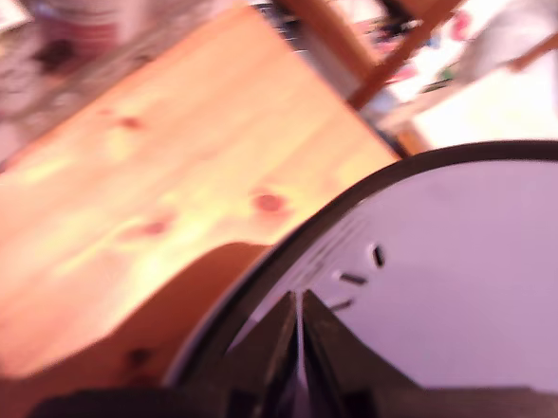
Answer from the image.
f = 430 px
The z-distance from the camera to the surface at (247,347) is 9.6 centimetres.
Between the surface at (481,412) and the surface at (60,384), the one closer to the camera is the surface at (481,412).
Of the surface at (310,311) and the surface at (259,400), the one with the larger depth is the surface at (310,311).
The z-distance from the camera to the surface at (101,380) is 33.2 centimetres.
